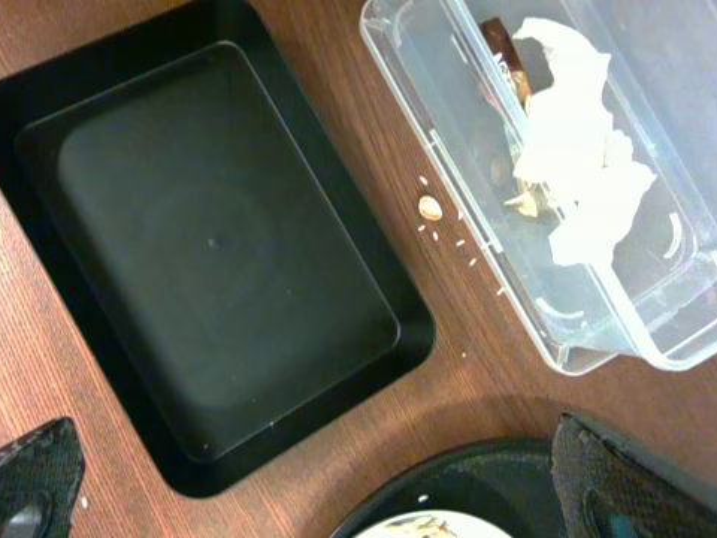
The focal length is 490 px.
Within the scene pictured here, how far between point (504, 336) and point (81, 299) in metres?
0.295

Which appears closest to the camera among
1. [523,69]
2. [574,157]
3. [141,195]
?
[141,195]

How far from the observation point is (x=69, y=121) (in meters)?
0.307

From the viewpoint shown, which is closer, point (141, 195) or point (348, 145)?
point (141, 195)

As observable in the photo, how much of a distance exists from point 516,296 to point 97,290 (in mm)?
297

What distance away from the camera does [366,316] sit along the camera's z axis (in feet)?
1.134

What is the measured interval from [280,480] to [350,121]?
0.258 metres

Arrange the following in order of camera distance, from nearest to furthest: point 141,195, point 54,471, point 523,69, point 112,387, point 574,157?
point 54,471
point 112,387
point 141,195
point 574,157
point 523,69

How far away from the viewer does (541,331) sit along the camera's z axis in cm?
38.0

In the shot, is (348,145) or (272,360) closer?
(272,360)

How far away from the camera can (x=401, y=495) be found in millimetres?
330

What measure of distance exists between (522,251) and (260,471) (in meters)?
0.246

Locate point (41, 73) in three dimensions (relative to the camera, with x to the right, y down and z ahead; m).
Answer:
(-0.194, -0.120, 0.280)

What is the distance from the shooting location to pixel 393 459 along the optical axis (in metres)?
0.340

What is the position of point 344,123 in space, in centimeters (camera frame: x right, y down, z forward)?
(-1.1, -10.8, 36.0)

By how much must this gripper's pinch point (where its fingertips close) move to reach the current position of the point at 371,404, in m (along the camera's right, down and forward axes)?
(0.017, 0.060, 0.245)

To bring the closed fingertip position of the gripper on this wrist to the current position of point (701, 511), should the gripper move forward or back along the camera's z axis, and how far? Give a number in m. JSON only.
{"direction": "back", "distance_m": 0.032}

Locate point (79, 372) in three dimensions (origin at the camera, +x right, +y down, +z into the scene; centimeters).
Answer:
(-17.6, 6.6, 29.2)

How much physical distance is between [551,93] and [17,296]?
1.277ft

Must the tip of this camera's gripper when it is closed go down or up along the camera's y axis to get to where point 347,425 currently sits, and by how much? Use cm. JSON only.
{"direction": "down", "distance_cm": 7.4}

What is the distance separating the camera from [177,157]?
323mm

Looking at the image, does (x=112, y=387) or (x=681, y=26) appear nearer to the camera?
(x=112, y=387)

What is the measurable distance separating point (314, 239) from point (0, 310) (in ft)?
0.675

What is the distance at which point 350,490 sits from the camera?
329 mm

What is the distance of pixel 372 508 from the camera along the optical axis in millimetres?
318

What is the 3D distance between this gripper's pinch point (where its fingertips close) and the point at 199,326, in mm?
240

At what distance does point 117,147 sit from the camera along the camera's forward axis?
314 mm
